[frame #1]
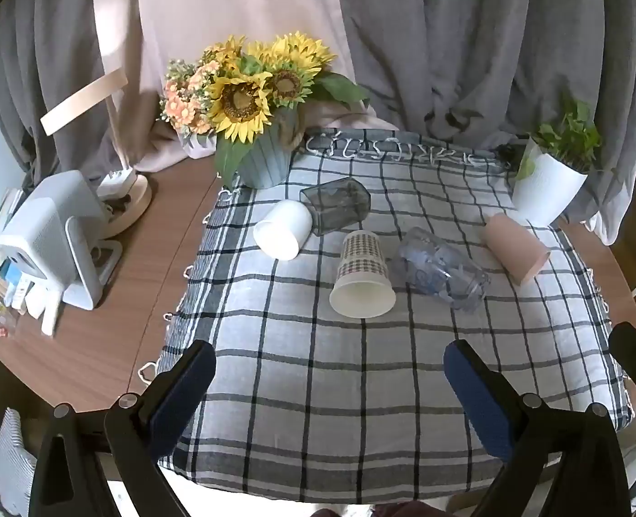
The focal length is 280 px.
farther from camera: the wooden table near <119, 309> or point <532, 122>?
Point <532, 122>.

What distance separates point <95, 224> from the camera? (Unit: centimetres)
Approx. 33.9 cm.

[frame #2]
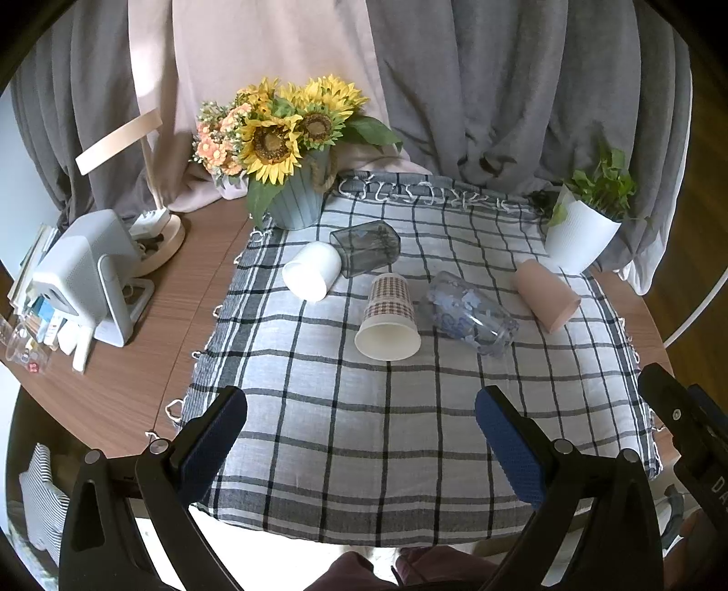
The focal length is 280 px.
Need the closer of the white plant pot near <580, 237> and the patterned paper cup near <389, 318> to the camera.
The patterned paper cup.

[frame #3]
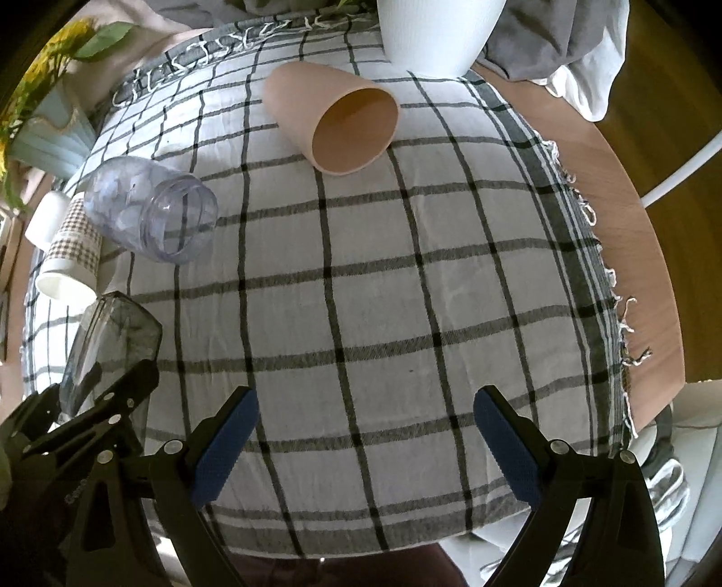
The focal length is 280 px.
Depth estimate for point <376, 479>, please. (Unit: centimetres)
Approx. 15.1 cm.

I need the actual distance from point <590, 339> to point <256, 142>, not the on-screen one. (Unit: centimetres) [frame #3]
Approx. 33.0 cm.

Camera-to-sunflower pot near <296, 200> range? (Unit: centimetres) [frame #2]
Approx. 44.6 cm.

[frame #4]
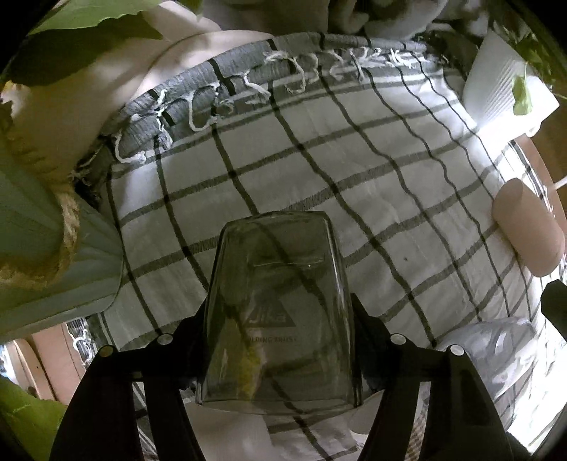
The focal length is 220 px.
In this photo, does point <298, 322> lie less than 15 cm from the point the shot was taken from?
Yes.

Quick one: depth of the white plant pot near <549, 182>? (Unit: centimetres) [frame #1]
Approx. 36.5 cm.

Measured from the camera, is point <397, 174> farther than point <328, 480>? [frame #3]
Yes.

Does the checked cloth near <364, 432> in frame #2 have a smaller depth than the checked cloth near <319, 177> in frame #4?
No.

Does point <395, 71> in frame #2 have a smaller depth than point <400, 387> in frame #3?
No.

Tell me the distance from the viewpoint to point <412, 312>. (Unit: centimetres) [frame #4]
Approx. 14.2 cm.

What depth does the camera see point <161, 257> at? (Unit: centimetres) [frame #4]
Approx. 15.8 cm.

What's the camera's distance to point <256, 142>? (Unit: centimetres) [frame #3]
Approx. 20.3 cm.

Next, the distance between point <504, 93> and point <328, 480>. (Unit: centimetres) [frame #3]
Approx. 43.7 cm.

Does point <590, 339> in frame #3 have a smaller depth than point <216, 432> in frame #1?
Yes.

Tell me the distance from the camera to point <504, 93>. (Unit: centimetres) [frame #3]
Approx. 23.6 cm.

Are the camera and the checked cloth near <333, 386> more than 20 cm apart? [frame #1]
Yes.

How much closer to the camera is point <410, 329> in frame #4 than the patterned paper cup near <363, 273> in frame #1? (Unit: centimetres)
16.1 cm.

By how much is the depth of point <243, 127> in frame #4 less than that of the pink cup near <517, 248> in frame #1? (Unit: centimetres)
15.4 cm.

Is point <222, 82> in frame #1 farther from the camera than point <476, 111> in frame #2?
No.

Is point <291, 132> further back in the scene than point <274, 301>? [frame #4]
Yes.

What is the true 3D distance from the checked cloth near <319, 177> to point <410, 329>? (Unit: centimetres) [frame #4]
Approx. 14.3 cm.

